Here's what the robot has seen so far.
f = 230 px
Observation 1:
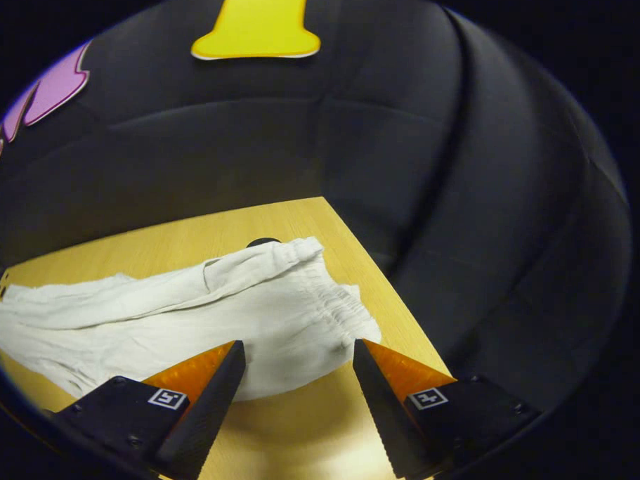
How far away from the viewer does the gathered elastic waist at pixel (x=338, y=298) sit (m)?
0.214 m
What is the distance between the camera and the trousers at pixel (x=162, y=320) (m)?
0.174 m
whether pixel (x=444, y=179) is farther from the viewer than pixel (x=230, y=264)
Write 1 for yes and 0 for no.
1
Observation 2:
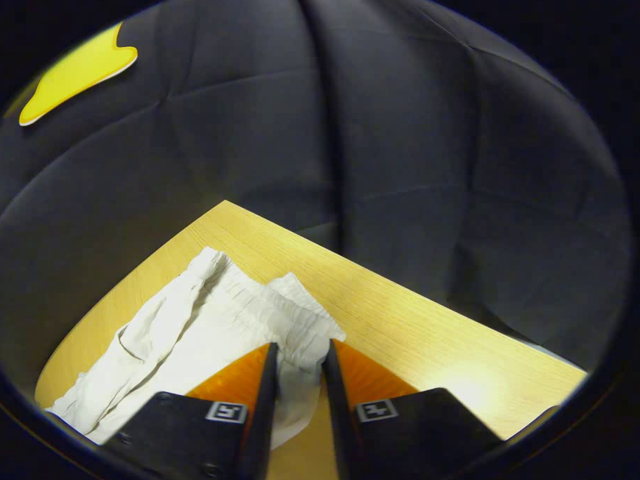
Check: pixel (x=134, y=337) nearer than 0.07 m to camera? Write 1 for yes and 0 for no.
0
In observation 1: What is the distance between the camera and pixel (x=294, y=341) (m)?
0.173 m
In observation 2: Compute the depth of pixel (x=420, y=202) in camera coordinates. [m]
0.447 m
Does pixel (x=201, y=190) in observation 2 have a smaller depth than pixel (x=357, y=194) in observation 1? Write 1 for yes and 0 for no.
1
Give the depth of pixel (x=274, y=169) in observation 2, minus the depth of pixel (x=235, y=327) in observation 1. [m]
0.239 m
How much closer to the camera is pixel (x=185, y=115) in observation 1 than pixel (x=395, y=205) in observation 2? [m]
0.228 m
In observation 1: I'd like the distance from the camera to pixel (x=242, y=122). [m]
0.276 m
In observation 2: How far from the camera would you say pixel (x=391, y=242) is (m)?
0.503 m
